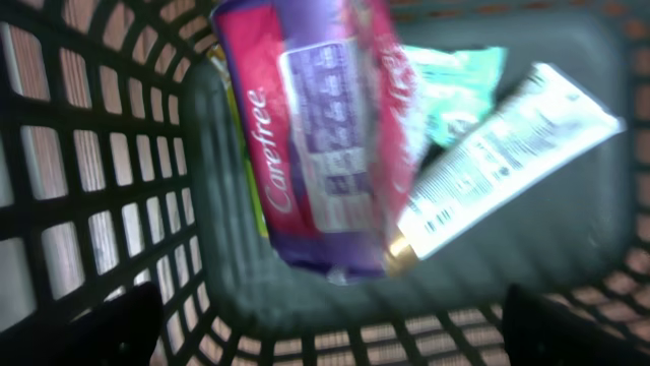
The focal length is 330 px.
Need the farther of the surface at [564, 280] and the surface at [42, 95] from the camera. Reply in plain English.
Answer:
From the camera's viewpoint, the farther of the surface at [564, 280] and the surface at [42, 95] is the surface at [564, 280].
What's the range from the camera to the surface at [380, 239] in cm? Reply in plain English.
Answer:
In camera coordinates, the surface at [380, 239] has a depth of 14.4 cm.
From where the camera stands, is the surface at [508, 316] or the surface at [185, 100] closer? Reply in plain English.
Answer:
The nearer to the camera, of the surface at [508, 316] and the surface at [185, 100], is the surface at [508, 316].
Is it the case that the surface at [34, 138] lies farther from the camera than the surface at [428, 40]?
Answer:
No.
